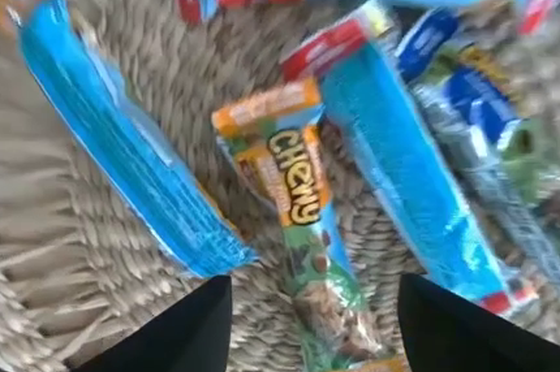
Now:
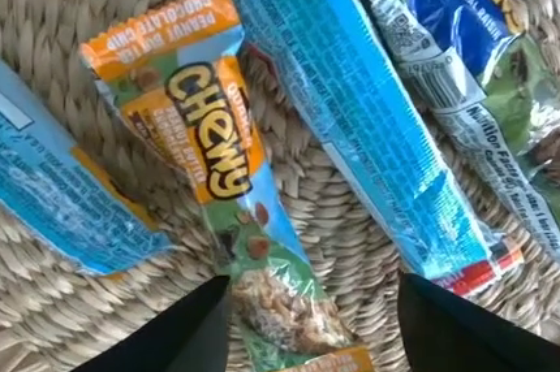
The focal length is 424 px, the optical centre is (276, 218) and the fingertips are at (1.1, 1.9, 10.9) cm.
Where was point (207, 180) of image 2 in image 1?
[290, 210]
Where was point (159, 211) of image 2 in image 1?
[245, 233]
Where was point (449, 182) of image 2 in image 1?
[471, 225]
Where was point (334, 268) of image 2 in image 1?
[376, 292]
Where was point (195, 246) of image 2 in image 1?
[268, 263]
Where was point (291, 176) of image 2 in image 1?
[347, 213]
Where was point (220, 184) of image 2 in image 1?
[299, 213]
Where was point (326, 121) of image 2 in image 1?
[378, 173]
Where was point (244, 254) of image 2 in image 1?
[310, 267]
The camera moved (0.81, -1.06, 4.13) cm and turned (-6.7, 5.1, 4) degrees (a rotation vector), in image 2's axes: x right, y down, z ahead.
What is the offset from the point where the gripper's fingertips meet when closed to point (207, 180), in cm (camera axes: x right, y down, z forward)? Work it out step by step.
Match in image 1: (290, 210)
Lens distortion: small
Corrected for the turn = (290, 210) rotated by (6.7, -5.1, -4) degrees = (250, 160)
Shift in x = 250 - 207 = 43 px
Pixels from centre = 250 - 276 = -26 px
Depth = (focal length * move right - pixels from centre * move ahead) / shift = (424 * 0.81 - (-26) * 4.13) / 43 = (343.44 - (-107.38)) / 43 = 450.82 / 43 = 10.5 cm
Right of the camera = (x - centre x) * depth / focal length = (207 - 276) * 10.5 / 424 = -1.7 cm
Down from the camera = (y - centre y) * depth / focal length = (180 - 218) * 10.5 / 424 = -0.9 cm
Offset = (right, down, depth) - fingertips = (-1.7, -0.9, 10.5) - (1.1, 1.9, 10.9) = (-2.8, -2.8, -0.4) cm
Would the fingertips close on that exact spot? no
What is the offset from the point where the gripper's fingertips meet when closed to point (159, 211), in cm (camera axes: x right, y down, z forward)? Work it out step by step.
Match in image 1: (245, 233)
Lens distortion: small
Corrected for the turn = (245, 233) rotated by (6.7, -5.1, -4) degrees = (206, 187)
Shift in x = 206 - 159 = 47 px
Pixels from centre = 206 - 276 = -70 px
Depth = (focal length * move right - pixels from centre * move ahead) / shift = (424 * 0.81 - (-70) * 4.13) / 47 = (343.44 - (-289.1)) / 47 = 632.54 / 47 = 13.5 cm
Right of the camera = (x - centre x) * depth / focal length = (159 - 276) * 13.5 / 424 = -3.7 cm
Down from the camera = (y - centre y) * depth / focal length = (211 - 218) * 13.5 / 424 = -0.2 cm
Offset = (right, down, depth) - fingertips = (-3.7, -0.2, 13.5) - (1.1, 1.9, 10.9) = (-4.8, -2.1, 2.6) cm
Would the fingertips close on that exact spot? no
